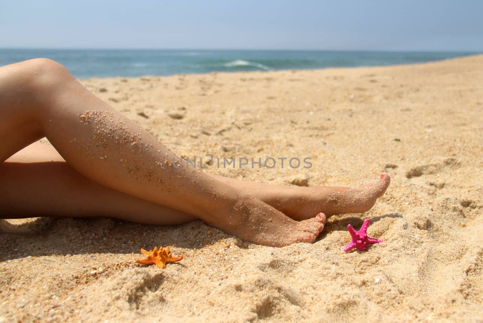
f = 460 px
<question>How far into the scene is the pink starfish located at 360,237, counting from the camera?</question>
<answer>around 0.791 metres</answer>
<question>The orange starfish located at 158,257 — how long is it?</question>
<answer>around 0.074 metres</answer>
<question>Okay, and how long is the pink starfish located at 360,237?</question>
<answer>around 0.068 metres</answer>
